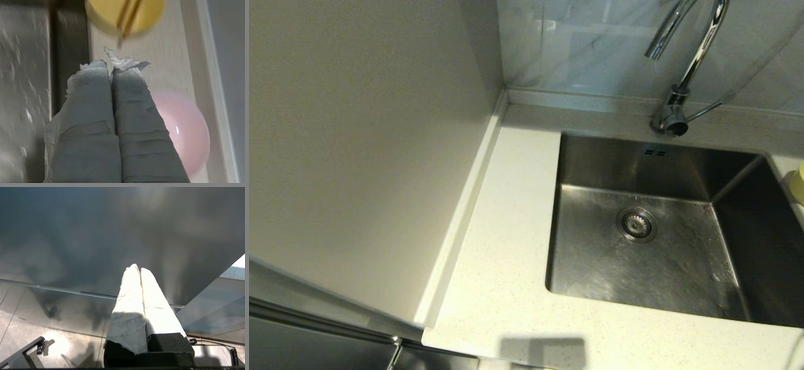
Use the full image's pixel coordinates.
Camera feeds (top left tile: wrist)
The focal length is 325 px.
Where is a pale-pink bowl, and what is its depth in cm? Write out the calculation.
Pixel: (186, 131)
Endpoints: (170, 91), (204, 165)
Apparent size = √((204 − 170)² + (165 − 91)²) = 81 px
True size ≈ 10.4 cm
Depth = focal length × true size ÷ apparent size = 325 × 10.4 ÷ 81 = 41.7 cm
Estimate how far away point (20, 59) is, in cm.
67.5
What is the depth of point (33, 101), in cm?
65.3
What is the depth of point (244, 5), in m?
0.433
